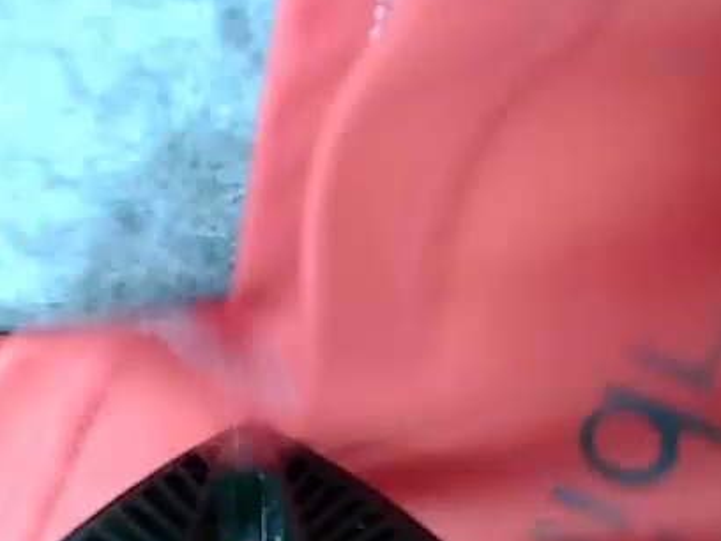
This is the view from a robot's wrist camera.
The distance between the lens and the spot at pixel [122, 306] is 13.4 centimeters.
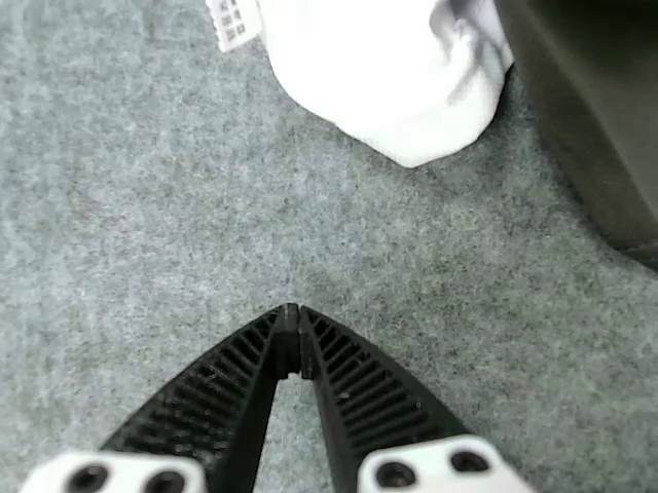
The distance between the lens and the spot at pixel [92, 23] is 15.1 centimeters.
